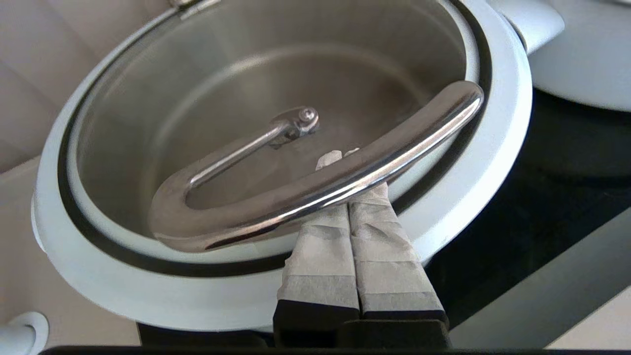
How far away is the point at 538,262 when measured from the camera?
280mm

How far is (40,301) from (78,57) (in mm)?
270

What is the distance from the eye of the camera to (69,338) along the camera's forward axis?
0.975ft

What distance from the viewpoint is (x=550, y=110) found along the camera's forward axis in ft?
1.158

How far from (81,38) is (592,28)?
512 mm

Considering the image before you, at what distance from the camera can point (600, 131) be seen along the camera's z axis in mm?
332

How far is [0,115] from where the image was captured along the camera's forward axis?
1.211 feet

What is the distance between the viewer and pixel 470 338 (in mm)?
258

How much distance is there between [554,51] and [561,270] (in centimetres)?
20.9

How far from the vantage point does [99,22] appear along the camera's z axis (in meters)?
0.359

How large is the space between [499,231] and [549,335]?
89 millimetres

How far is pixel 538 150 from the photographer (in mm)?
332

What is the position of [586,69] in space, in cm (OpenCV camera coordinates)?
(25.6, -10.7, 30.3)

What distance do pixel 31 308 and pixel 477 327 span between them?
420mm

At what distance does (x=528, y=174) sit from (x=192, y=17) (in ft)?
1.242

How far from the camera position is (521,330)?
0.842 ft

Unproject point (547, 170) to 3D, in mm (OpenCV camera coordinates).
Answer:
(231, -12, 320)

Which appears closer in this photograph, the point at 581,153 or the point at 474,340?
the point at 474,340

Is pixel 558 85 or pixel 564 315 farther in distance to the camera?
pixel 558 85

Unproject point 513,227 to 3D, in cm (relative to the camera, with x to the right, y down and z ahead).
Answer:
(18.3, 4.2, 29.8)
